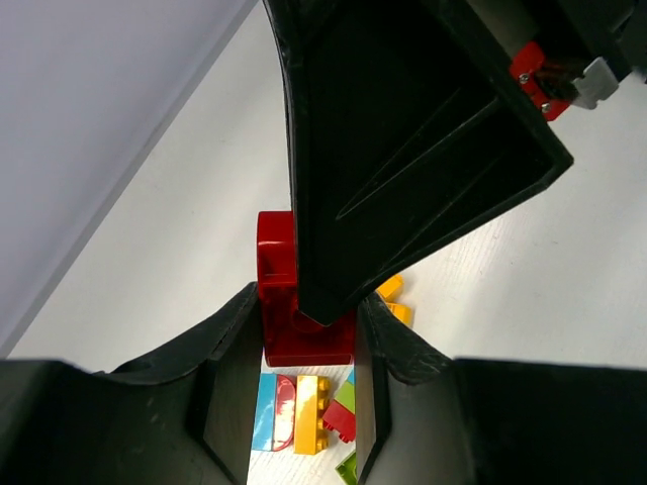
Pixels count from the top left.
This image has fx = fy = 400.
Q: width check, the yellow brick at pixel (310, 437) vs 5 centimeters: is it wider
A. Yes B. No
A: B.
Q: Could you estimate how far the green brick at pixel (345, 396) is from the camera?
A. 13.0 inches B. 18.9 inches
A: A.
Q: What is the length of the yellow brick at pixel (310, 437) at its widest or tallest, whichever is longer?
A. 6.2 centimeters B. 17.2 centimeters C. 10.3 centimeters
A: A.
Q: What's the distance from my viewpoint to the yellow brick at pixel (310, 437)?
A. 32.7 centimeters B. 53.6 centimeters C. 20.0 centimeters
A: A.
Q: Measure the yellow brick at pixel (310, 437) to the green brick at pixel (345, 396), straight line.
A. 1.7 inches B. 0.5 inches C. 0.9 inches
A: A.
